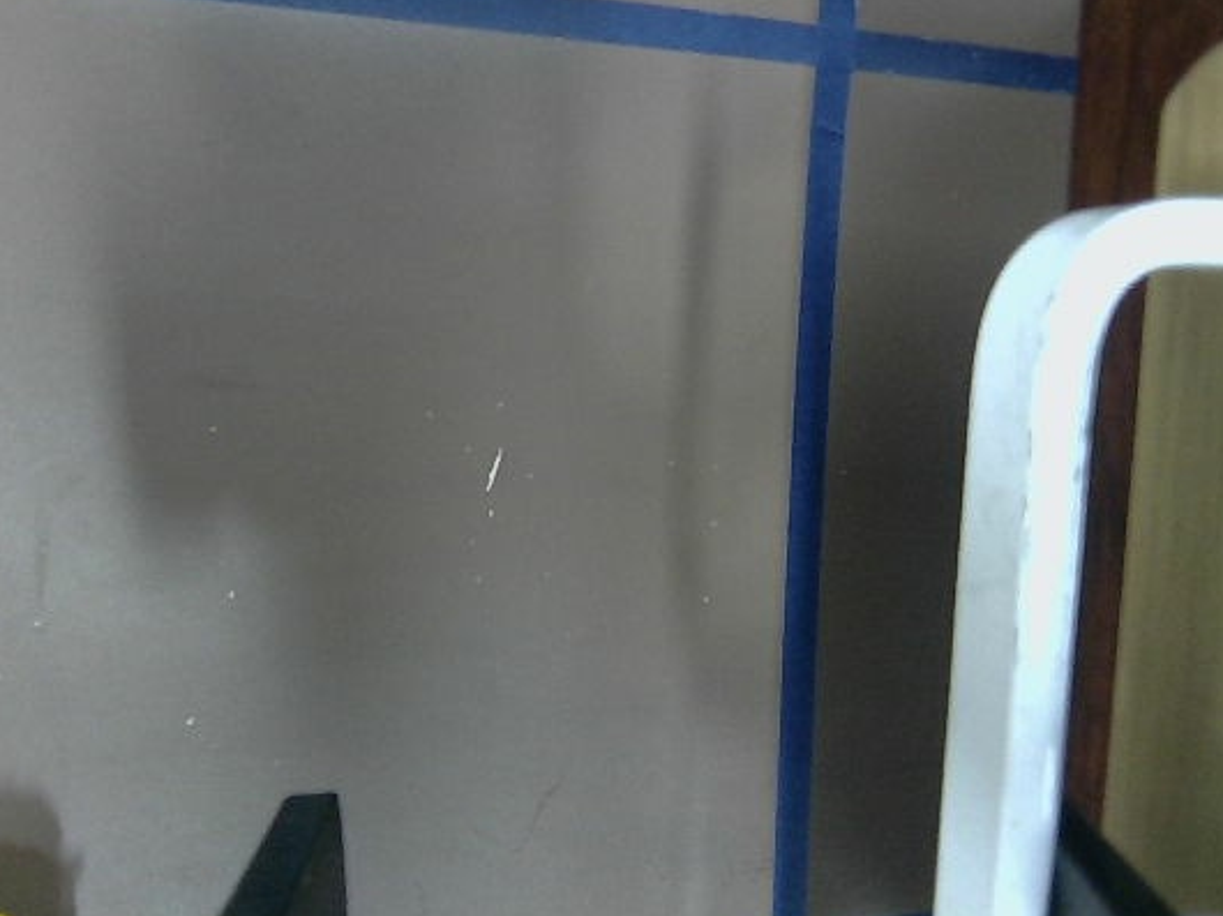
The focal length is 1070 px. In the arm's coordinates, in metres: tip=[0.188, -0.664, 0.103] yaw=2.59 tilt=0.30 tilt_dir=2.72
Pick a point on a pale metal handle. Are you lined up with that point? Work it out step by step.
Pale metal handle: pixel (1011, 566)
Where the gripper would land: (504, 638)
Gap right in the picture ≈ 0.031 m
Gap up in the picture ≈ 0.041 m
Picture right, in the arm's axes = (cos(yaw), sin(yaw)) = (cos(2.59), sin(2.59)) = (-0.852, 0.524)
Picture up, in the arm's axes = (-sin(yaw), cos(yaw)) = (-0.524, -0.852)
Move = gap right × picture right + gap up × picture up = 0.031 × (-0.852, 0.524) + 0.041 × (-0.524, -0.852) = (-0.048, -0.019) m
New position = tip + move = (0.188, -0.664) + (-0.048, -0.019) = (0.140, -0.683) m
Distance to move = √((-0.048)² + (-0.019)²) = 0.052 m
Lined up (within 0.02 m)? 0.052 ≥ 0.02, so no
